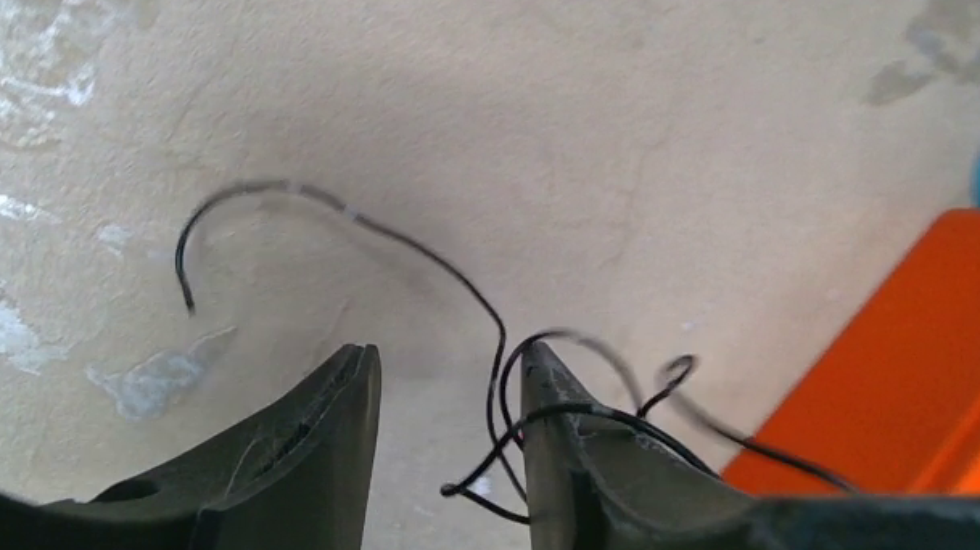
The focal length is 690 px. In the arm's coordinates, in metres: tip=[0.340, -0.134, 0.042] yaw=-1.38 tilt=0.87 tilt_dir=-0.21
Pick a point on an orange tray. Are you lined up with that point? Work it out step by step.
Orange tray: pixel (977, 393)
Going straight down, the gripper lands at: (404, 336)
Gap right in the picture ≈ 0.154 m
Gap up in the picture ≈ -0.020 m
Picture right, in the arm's axes = (cos(yaw), sin(yaw)) = (cos(-1.38), sin(-1.38)) = (0.190, -0.982)
Picture up, in the arm's axes = (-sin(yaw), cos(yaw)) = (0.982, 0.190)
Move = gap right × picture right + gap up × picture up = 0.154 × (0.190, -0.982) + (-0.020) × (0.982, 0.190) = (0.010, -0.155) m
New position = tip + move = (0.340, -0.134) + (0.010, -0.155) = (0.350, -0.289) m
Distance to move = √(0.010² + (-0.155)²) = 0.155 m
Lined up (within 0.02 m)? 0.155 ≥ 0.02, so no
